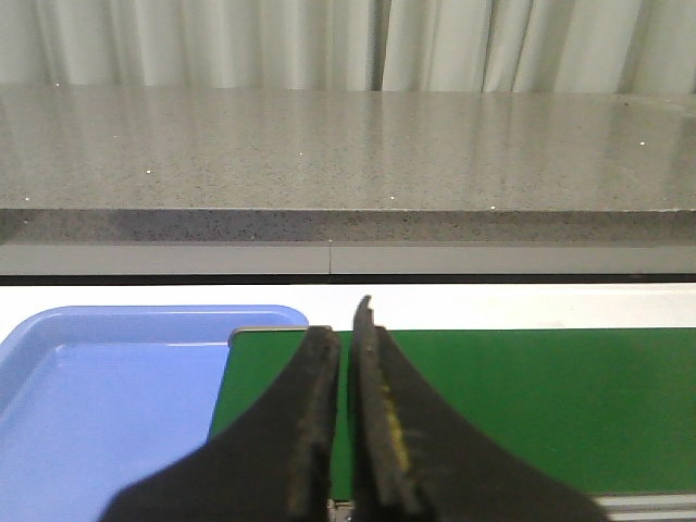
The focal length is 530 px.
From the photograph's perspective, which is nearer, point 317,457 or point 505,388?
point 317,457

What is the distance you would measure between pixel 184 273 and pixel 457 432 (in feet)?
1.87

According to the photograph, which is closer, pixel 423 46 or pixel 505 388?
pixel 505 388

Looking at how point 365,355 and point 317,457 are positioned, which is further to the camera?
point 365,355

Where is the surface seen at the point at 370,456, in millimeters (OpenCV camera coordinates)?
(3, 31, 76)

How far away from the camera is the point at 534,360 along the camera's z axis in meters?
0.39

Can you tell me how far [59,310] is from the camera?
502 mm

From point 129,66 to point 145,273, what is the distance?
66.2 cm

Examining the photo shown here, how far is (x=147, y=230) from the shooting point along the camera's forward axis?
1.880 ft

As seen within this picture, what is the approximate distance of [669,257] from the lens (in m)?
0.62

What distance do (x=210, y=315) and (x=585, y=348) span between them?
32.5cm

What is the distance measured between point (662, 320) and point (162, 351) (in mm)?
502

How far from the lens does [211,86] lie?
1.09 metres

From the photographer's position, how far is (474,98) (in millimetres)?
1063

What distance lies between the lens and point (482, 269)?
615mm

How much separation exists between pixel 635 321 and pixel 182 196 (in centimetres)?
50.1

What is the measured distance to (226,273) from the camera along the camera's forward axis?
60.6 centimetres

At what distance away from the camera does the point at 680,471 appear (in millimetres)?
307

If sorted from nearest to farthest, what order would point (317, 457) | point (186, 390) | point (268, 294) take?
point (317, 457), point (186, 390), point (268, 294)

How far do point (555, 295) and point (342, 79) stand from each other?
676 mm

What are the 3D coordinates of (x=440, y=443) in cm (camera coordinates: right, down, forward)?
(1.2, 2.7, 6.9)

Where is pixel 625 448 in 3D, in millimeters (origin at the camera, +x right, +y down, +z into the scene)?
(166, 127, 322)

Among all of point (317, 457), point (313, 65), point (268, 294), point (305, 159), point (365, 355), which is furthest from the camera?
point (313, 65)
